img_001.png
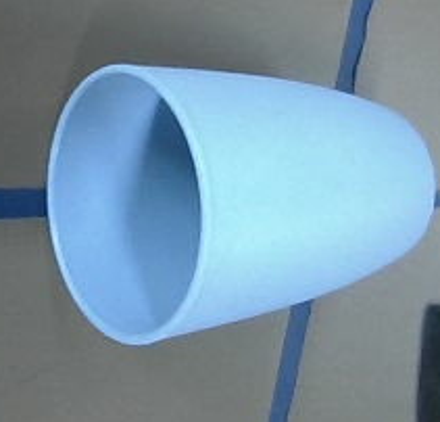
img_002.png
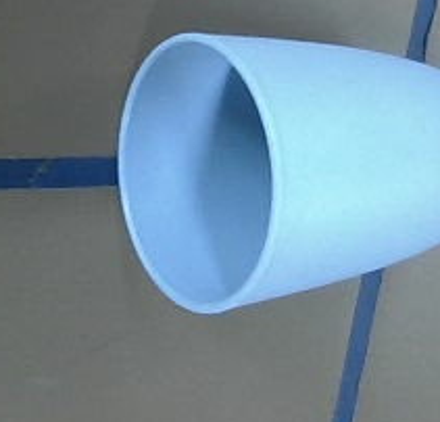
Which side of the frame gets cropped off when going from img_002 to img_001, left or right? Left.
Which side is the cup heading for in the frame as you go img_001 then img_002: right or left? Right.
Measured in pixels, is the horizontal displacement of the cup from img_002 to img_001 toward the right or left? Left.
